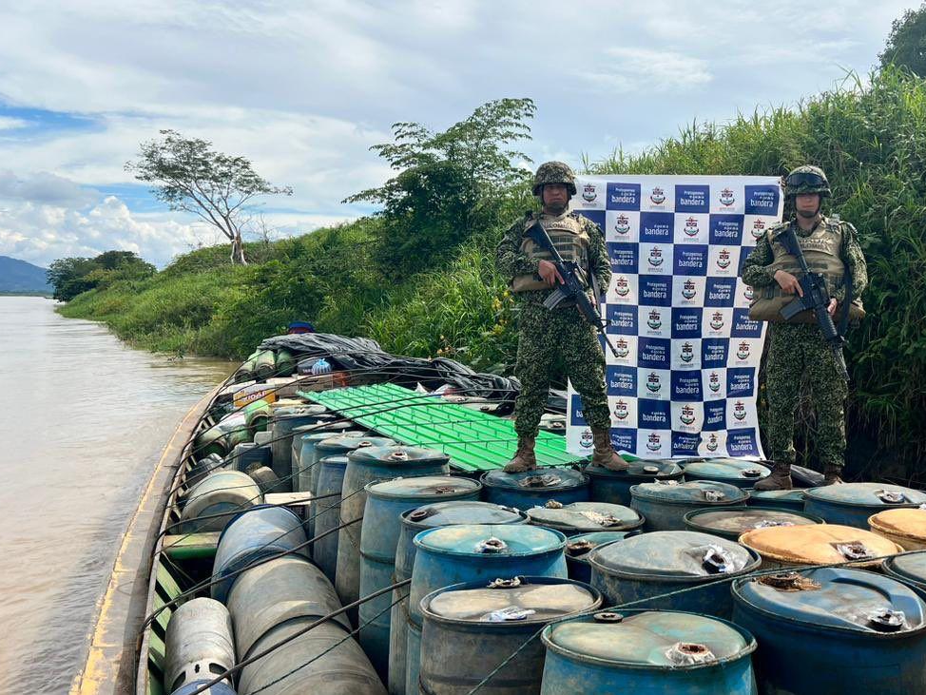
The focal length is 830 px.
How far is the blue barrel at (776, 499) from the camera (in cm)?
397.3
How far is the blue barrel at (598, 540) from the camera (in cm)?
325.6
